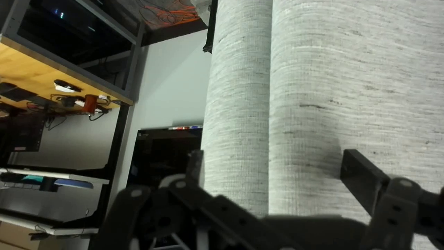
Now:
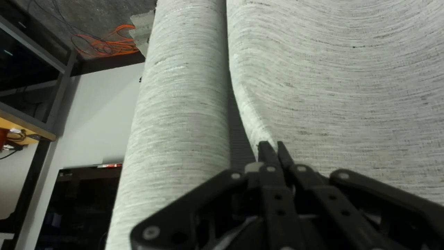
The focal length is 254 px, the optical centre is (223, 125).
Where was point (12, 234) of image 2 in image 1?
[108, 180]
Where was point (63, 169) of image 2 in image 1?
[140, 130]
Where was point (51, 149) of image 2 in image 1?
[130, 113]
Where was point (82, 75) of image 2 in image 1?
[150, 45]
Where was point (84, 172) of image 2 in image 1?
[158, 133]
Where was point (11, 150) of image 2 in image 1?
[100, 113]
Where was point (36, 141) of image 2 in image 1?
[118, 105]
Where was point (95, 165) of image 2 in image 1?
[167, 127]
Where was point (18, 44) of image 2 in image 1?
[98, 20]
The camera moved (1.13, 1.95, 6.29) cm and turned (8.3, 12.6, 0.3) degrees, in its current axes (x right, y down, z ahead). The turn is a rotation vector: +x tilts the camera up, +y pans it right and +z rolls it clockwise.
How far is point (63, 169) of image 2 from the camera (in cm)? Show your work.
Same point in image 1: (140, 130)
Lens distortion: small
With the camera's turn undone = (140, 130) rotated by (-8.3, -12.6, -0.3) degrees = (70, 171)
Shift in x = 70 - 63 = 7 px, too small to triangulate
Depth by eye ~ 163.8 cm
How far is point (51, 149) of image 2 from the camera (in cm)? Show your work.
Same point in image 1: (130, 113)
Lens distortion: small
With the camera's turn undone = (130, 113) rotated by (-8.3, -12.6, -0.3) degrees = (59, 151)
Shift in x = 59 - 51 = 8 px, too small to triangulate
Depth by eye ~ 173.9 cm
